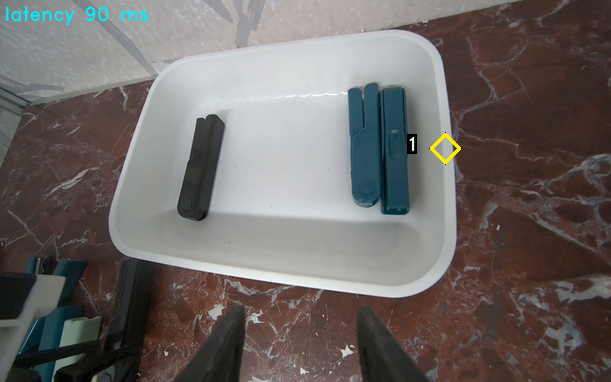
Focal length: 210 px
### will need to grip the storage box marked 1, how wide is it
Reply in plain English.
I'd put it at 25.1 cm.

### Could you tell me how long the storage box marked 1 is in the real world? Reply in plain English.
Around 35.7 cm long.

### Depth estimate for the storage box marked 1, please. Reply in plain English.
It's 18.2 cm away.

